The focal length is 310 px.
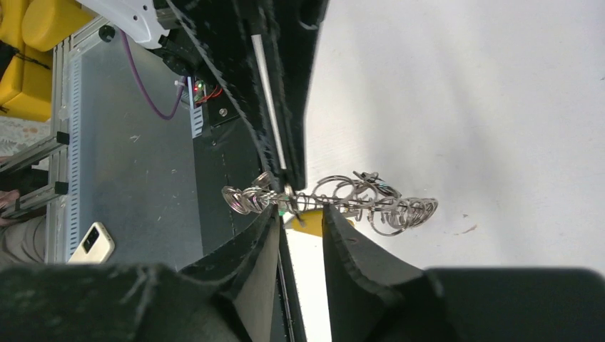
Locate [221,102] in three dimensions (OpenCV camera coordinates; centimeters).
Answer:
(-14.2, -12.4, 53.7)

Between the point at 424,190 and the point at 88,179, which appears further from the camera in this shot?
the point at 88,179

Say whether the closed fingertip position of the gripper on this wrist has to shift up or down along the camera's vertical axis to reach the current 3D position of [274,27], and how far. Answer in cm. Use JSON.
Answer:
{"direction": "up", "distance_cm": 6.4}

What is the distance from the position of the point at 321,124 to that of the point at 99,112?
55.6 cm

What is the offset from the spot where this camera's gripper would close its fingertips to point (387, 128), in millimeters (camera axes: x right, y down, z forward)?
(114, -79, 263)

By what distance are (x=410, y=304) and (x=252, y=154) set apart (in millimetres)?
471

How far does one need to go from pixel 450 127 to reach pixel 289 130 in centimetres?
31.9

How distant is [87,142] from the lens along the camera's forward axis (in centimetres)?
69.9

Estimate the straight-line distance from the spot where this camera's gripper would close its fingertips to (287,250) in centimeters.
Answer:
30.8

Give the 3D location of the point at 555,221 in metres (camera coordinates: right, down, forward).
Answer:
(0.266, 0.050, 0.320)

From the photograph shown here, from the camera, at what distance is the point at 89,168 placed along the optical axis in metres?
0.680

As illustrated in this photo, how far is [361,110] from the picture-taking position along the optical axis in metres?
0.433

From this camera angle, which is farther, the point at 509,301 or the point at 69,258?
the point at 69,258

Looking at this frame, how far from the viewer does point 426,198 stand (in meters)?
0.376

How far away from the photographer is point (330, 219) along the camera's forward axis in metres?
0.121

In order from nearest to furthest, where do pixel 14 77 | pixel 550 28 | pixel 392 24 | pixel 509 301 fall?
pixel 509 301 → pixel 550 28 → pixel 392 24 → pixel 14 77

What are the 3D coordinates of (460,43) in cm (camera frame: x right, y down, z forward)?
(20.2, -16.8, 39.1)

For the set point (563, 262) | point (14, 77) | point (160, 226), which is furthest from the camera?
point (14, 77)

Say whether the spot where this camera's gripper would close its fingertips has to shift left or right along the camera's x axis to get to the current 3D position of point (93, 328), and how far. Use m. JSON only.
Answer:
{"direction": "left", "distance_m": 0.019}

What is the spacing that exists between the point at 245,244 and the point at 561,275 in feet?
0.248

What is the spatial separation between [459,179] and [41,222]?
3.070ft

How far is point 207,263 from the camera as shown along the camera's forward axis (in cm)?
7.7

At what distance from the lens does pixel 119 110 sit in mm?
670

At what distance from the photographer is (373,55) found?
1.440 ft

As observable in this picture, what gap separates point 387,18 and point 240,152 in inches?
11.85

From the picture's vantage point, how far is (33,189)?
759 mm

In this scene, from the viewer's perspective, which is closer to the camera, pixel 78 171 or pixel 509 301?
pixel 509 301
